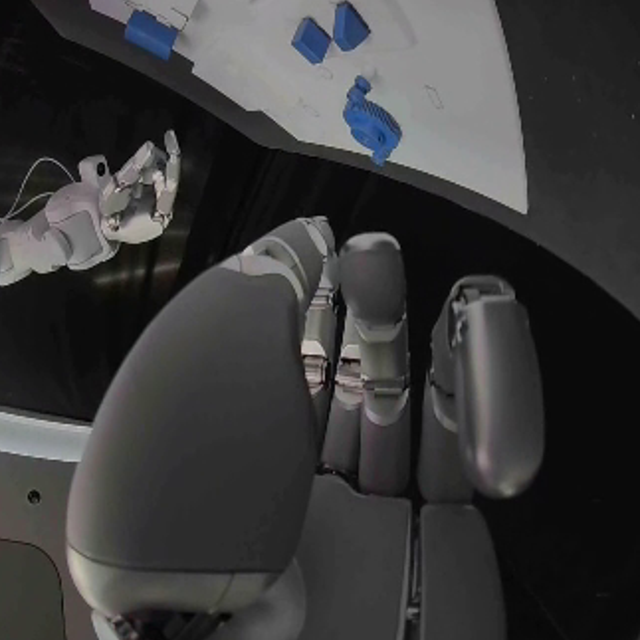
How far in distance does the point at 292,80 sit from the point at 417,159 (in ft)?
0.490

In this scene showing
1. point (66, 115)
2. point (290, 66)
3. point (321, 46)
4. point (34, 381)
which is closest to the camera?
point (321, 46)

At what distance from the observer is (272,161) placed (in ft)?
3.501

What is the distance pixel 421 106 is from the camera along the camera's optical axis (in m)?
0.182

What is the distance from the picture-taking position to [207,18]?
0.178 meters

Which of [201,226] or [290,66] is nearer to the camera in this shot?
[290,66]

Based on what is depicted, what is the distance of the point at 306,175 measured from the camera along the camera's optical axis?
893 mm

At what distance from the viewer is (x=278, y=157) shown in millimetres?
1034

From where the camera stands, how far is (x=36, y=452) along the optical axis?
2.636 ft

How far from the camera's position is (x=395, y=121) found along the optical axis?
0.734 feet

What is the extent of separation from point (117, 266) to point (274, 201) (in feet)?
2.347

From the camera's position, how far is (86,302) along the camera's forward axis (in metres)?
0.887

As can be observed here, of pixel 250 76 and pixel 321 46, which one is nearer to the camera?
pixel 321 46

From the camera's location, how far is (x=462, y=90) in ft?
0.457

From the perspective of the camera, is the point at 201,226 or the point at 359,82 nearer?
the point at 359,82

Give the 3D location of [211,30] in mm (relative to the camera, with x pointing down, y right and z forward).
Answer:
(-237, -97, 196)

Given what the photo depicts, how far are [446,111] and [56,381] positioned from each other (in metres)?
1.662

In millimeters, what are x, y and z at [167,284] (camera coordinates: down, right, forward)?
(-134, -696, 1095)

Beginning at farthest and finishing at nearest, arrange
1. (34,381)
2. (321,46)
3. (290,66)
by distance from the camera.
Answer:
(34,381)
(290,66)
(321,46)

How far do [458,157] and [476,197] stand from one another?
0.248ft

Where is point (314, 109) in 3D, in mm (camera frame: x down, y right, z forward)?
(-204, 0, 292)

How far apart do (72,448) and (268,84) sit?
1507 millimetres

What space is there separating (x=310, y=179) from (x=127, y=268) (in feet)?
2.713
